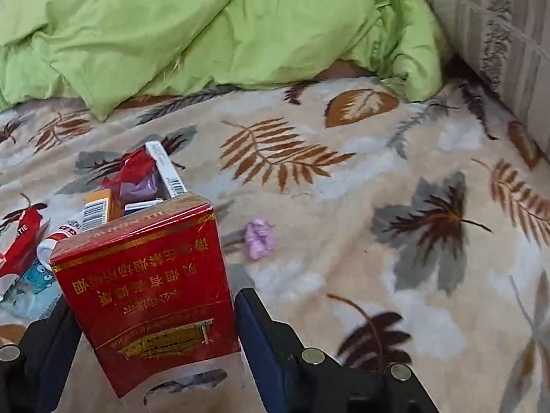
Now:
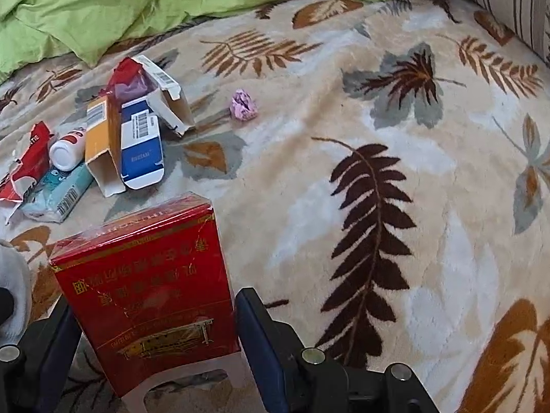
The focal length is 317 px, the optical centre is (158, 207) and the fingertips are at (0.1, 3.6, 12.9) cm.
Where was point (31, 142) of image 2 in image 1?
[18, 232]
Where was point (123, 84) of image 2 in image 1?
[131, 183]
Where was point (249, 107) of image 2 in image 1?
[266, 244]
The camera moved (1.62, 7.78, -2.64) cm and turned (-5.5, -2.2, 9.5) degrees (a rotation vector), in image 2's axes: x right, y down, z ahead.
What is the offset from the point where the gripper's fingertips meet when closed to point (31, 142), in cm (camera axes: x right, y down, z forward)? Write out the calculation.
Match in image 1: (18, 232)
Lens distortion: too large to triangulate
Depth ≈ 28.0 cm
Right of the camera ≈ -12.1 cm
Down from the camera ≈ -6.2 cm
From the fingertips = (right, down, depth) − fingertips = (-12.1, -6.2, 28.0) − (0.1, 3.6, 12.9) = (-12.2, -9.8, 15.1) cm
Between the fingers? no
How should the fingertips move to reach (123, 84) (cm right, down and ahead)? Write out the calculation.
Match in image 1: (131, 183)
Lens distortion: too large to triangulate
Depth ≈ 29.4 cm
Right of the camera ≈ -3.4 cm
Down from the camera ≈ -12.1 cm
From the fingertips = (right, down, depth) − fingertips = (-3.4, -12.1, 29.4) − (0.1, 3.6, 12.9) = (-3.5, -15.7, 16.5) cm
Between the fingers? no
